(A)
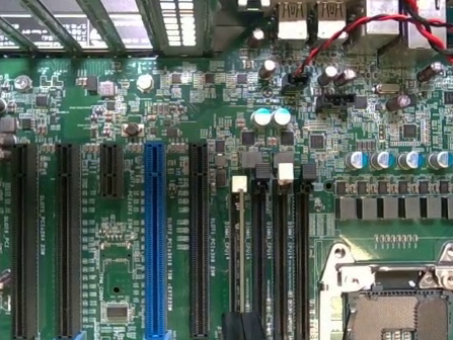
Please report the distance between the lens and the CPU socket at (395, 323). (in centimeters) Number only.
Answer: 19.3
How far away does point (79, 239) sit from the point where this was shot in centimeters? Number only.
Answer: 18.7
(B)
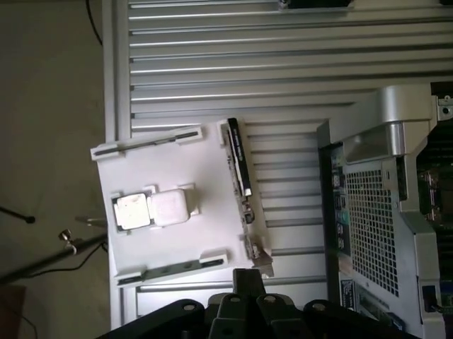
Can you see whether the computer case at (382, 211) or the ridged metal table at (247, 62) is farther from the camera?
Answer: ridged metal table
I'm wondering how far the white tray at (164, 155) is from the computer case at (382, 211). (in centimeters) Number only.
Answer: 26.7
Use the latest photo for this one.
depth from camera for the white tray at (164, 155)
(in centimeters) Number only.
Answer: 37.9
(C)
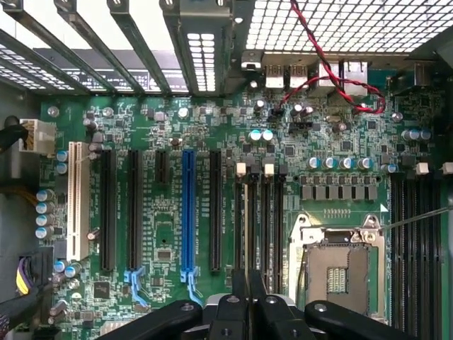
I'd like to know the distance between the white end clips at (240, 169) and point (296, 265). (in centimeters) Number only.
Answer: 8.8
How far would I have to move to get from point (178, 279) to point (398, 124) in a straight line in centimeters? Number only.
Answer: 21.4
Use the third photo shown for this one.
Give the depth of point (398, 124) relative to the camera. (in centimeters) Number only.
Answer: 22.3
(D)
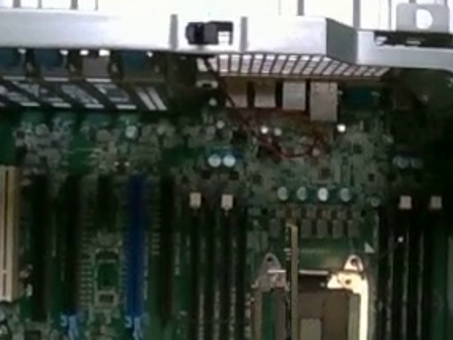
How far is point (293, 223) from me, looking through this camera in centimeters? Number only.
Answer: 41.0
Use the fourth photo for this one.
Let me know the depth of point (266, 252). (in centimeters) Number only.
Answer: 41.3
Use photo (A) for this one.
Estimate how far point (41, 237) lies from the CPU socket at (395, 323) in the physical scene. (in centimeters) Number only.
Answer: 17.5
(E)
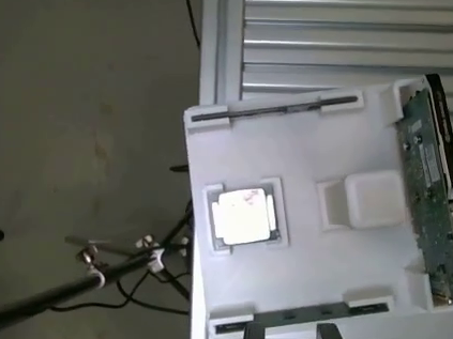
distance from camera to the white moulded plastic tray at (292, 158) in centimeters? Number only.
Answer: 35.5
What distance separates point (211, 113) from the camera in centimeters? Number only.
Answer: 34.3
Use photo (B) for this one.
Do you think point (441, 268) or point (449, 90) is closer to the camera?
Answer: point (449, 90)
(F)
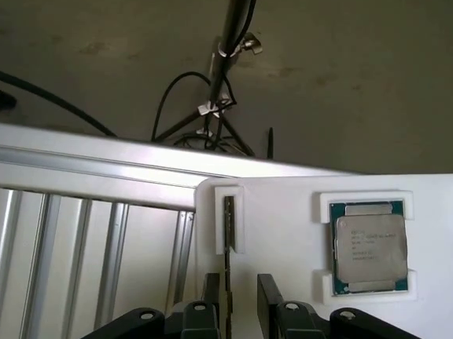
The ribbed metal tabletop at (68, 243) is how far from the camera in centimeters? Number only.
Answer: 18.1
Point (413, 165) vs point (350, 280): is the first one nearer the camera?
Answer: No.
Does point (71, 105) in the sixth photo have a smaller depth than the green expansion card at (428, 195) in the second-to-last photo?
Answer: No.
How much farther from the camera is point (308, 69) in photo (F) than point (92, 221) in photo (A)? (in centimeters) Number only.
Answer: 95.2
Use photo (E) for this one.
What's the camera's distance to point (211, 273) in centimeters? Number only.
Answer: 35.2
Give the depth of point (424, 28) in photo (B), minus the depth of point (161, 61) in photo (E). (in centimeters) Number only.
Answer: -91.1
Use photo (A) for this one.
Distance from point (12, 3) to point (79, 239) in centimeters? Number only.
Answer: 12.0
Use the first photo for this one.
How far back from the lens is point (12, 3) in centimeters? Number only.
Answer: 19.2
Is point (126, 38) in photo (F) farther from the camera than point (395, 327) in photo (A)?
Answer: Yes.
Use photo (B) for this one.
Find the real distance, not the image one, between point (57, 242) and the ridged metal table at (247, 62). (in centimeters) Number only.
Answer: 126.7
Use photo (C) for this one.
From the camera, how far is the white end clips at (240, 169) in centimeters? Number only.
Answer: 19.9
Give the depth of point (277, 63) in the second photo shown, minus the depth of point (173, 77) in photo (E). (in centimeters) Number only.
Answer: -90.1
